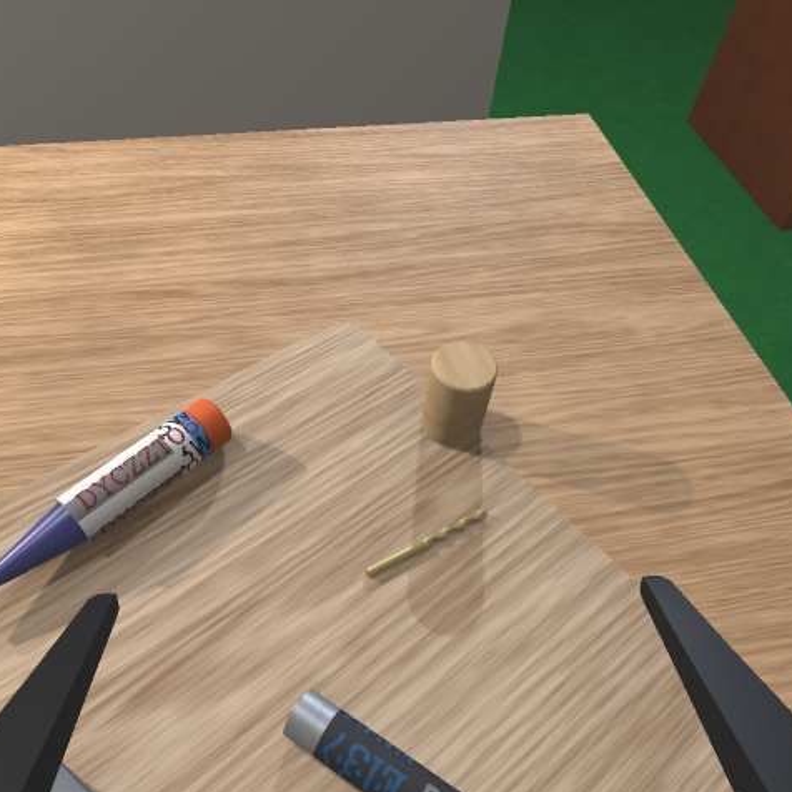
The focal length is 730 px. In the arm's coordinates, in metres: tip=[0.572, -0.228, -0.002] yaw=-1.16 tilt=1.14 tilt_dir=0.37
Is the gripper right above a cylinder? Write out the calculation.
Cylinder: at (458, 393)
Spot straight below the gripper: (358, 723)
Gap right in the picture ≈ 0.036 m
Gap up in the picture ≈ 0.102 m
Picture right, in the arm's axes = (cos(yaw), sin(yaw)) = (cos(-1.16), sin(-1.16)) = (0.399, -0.917)
Picture up, in the arm's axes = (-sin(yaw), cos(yaw)) = (0.917, 0.399)
Move = gap right × picture right + gap up × picture up = 0.036 × (0.399, -0.917) + 0.102 × (0.917, 0.399) = (0.108, 0.008) m
Goal = tip + move = (0.572, -0.228) + (0.108, 0.008) = (0.680, -0.220) m
Distance to move = √(0.108² + 0.008²) = 0.108 m
Lined up (within 0.02 m)? 0.108 ≥ 0.02, so no
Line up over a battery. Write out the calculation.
Battery: at (360, 752)
Spot straight below the gripper: (358, 723)
Gap right in the picture ≈ 0.000 m
Gap up in the picture ≈ -0.008 m
Picture right, in the arm's axes = (cos(yaw), sin(yaw)) = (cos(-1.16), sin(-1.16)) = (0.399, -0.917)
Picture up, in the arm's axes = (-sin(yaw), cos(yaw)) = (0.917, 0.399)
Move = gap right × picture right + gap up × picture up = 0.000 × (0.399, -0.917) + (-0.008) × (0.917, 0.399) = (-0.007, -0.003) m
Goal = tip + move = (0.572, -0.228) + (-0.007, -0.003) = (0.565, -0.231) m
Distance to move = √((-0.007)² + (-0.003)²) = 0.008 m
Lined up before the move (within 0.02 m)? 0.008 < 0.02, so yes
